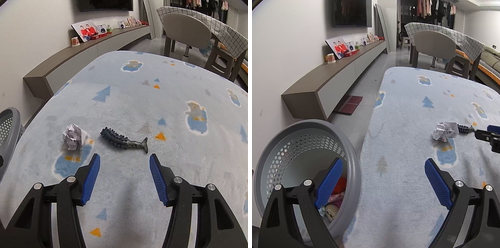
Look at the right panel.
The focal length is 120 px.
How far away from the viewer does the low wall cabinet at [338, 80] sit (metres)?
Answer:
0.705 metres from the camera.
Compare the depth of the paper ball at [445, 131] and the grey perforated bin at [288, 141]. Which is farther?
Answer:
It would be the grey perforated bin.
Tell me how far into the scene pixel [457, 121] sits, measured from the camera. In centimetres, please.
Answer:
24.3 centimetres or so.
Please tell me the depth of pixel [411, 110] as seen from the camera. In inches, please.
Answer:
It's 10.8 inches away.
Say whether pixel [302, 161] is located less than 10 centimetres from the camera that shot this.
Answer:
no
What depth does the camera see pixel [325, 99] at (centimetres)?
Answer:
Roughly 59.6 centimetres.
